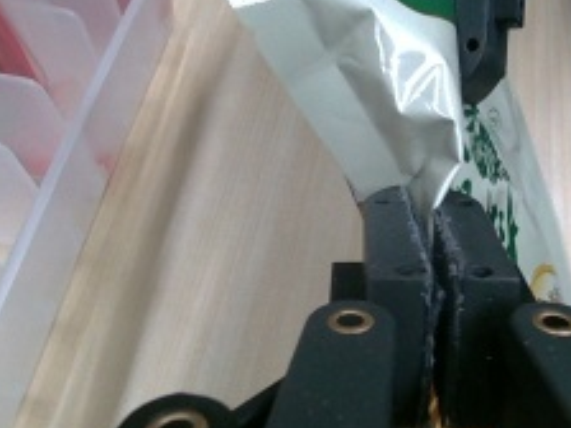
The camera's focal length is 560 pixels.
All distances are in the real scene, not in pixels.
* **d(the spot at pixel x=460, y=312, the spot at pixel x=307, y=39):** 0.054 metres
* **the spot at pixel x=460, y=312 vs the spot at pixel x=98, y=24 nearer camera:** the spot at pixel x=460, y=312
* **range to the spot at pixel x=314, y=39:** 0.097 metres
